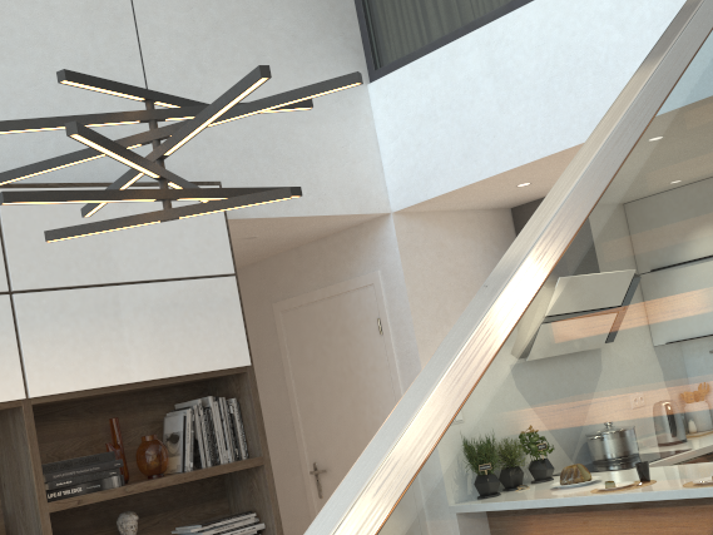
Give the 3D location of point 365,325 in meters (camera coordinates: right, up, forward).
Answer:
(0.05, -0.32, 6.06)

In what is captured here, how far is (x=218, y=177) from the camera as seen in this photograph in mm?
5174

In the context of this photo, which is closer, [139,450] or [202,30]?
[139,450]

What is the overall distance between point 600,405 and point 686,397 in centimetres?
10

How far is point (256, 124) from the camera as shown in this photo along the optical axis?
212 inches

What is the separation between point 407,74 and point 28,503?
2895mm

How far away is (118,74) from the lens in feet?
16.2

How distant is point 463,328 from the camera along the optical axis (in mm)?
694

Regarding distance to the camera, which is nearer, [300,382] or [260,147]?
[260,147]

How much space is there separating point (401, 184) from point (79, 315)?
214 cm

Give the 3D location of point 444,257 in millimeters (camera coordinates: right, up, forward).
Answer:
(477, 54, 6043)

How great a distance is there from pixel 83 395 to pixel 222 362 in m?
0.63

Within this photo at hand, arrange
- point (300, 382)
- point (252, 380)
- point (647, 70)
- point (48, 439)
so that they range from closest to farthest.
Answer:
point (647, 70) → point (48, 439) → point (252, 380) → point (300, 382)

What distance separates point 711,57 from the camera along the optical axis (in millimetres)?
958

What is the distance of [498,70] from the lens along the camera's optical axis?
5.26 m

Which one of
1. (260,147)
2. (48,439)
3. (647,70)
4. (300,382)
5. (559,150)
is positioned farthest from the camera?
(300,382)

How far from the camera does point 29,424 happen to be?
3984mm

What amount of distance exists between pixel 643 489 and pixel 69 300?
3.63 metres

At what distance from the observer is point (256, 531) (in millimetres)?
4590

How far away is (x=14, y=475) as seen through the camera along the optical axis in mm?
4071

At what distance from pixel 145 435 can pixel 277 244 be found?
1848mm

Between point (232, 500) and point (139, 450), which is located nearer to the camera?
point (139, 450)

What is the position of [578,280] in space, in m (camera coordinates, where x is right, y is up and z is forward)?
(0.15, -0.01, 0.77)
